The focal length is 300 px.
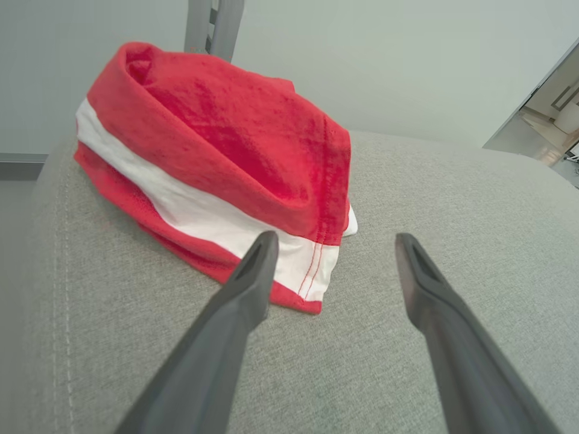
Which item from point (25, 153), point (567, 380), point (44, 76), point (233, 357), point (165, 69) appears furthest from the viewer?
point (25, 153)

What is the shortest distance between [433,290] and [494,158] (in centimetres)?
60.1

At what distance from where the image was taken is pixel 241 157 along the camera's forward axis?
0.582 ft

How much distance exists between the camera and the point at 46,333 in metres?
0.178

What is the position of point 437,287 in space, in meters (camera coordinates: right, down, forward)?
(0.041, 0.020, 0.077)

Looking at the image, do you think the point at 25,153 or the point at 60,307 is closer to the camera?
the point at 60,307

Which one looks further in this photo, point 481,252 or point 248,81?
point 481,252

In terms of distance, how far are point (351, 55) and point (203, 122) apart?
558mm

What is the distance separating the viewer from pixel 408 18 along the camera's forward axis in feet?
1.902

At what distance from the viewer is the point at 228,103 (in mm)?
175

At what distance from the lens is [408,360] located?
0.596ft

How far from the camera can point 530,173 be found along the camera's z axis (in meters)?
0.553

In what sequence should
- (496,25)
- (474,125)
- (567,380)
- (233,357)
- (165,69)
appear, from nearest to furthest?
(233,357), (165,69), (567,380), (496,25), (474,125)

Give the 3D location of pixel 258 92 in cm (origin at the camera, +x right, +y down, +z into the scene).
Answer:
(-1.8, -7.5, 18.0)

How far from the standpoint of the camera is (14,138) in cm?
53.8

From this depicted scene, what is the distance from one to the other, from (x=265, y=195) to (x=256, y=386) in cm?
10.3

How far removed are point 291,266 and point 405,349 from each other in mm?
93

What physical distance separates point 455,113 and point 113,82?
94.7 cm

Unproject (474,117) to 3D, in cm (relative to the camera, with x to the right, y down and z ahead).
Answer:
(60.9, -32.9, 89.6)

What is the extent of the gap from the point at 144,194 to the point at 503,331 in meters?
0.287

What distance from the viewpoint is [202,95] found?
0.564ft

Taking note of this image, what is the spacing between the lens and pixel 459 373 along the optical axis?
0.058 m

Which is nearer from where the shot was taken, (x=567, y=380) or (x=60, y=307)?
(x=60, y=307)
